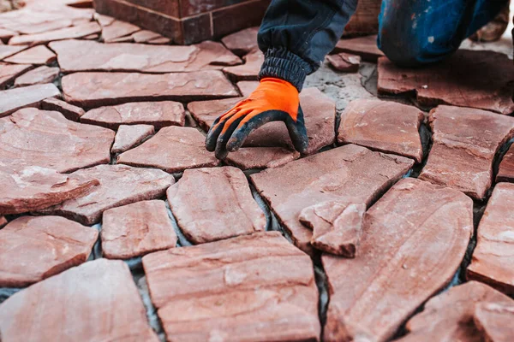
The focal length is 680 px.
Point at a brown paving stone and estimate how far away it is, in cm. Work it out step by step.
Position in the image: (140, 56)
Edge pixels: (50, 46), (238, 58)
Size in pixels = √((238 − 50)² + (58 − 46)²) = 188 px
Physical size ≈ 45.5 cm
Distance from the camera = focal length × physical size ÷ size in pixels = 680 × 45.5 ÷ 188 = 164.6 cm
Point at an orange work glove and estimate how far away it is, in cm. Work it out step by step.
Position in the image: (257, 115)
Edge pixels: (206, 140), (299, 101)
Size in pixels = √((299 − 206)² + (140 − 101)²) = 101 px
Physical size ≈ 18.2 cm
Distance from the camera = focal length × physical size ÷ size in pixels = 680 × 18.2 ÷ 101 = 122.5 cm
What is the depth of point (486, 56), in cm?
161.4
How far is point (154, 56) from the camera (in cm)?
163.8
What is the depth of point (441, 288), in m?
0.98
